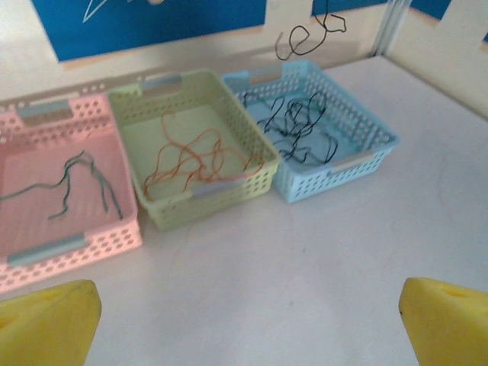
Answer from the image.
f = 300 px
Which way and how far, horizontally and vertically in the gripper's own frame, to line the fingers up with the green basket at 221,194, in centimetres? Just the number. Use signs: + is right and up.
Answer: -4, -13
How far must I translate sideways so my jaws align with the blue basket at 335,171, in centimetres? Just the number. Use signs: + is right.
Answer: 14
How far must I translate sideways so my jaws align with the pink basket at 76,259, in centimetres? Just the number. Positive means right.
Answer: -22
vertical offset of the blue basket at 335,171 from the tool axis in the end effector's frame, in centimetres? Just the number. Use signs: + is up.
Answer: -11
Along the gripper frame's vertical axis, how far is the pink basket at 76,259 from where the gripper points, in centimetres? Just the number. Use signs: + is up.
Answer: -19
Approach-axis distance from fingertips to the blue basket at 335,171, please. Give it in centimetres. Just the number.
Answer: 35
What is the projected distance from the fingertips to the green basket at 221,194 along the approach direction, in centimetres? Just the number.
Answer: 32
